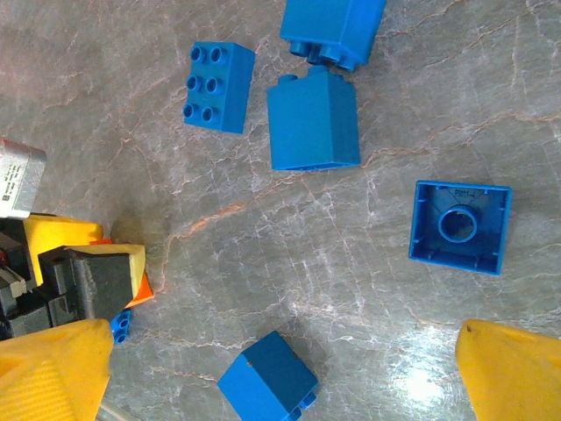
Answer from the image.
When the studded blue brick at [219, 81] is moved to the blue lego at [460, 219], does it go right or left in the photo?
right
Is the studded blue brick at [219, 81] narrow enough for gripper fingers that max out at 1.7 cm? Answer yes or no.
no
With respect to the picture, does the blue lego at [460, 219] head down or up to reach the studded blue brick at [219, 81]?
up
